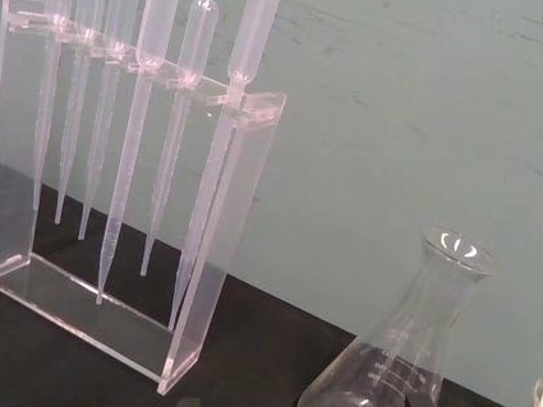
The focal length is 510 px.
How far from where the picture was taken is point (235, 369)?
13.49 inches

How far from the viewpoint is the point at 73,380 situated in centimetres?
29.0

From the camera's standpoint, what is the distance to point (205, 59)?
0.254 m

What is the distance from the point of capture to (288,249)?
72.5 cm

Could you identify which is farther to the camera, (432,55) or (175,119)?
(432,55)

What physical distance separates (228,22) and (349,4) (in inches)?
6.26

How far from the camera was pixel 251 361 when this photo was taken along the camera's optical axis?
355 millimetres

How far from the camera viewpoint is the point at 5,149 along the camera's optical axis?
0.307 m

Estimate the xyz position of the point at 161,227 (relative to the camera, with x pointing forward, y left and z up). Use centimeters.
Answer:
(77.7, 16.9, -3.8)

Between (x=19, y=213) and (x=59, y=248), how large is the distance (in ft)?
0.254

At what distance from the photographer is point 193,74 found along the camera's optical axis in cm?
25.5

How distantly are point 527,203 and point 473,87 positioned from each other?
0.154 metres

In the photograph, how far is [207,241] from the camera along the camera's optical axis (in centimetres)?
26.3

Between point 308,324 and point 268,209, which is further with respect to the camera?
point 268,209

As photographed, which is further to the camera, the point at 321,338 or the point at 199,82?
the point at 321,338

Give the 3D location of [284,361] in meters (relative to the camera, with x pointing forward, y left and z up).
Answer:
(0.366, -0.010, -0.118)

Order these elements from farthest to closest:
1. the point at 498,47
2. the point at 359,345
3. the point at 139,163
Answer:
the point at 139,163
the point at 498,47
the point at 359,345

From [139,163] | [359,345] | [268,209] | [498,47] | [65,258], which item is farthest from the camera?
[139,163]

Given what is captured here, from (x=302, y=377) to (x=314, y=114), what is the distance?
0.391 meters

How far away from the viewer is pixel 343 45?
2.065 ft

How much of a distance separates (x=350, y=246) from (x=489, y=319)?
0.677 feet

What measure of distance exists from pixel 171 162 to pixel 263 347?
6.81 inches

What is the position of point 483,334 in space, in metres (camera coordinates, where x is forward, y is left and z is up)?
(0.660, -0.284, -0.177)
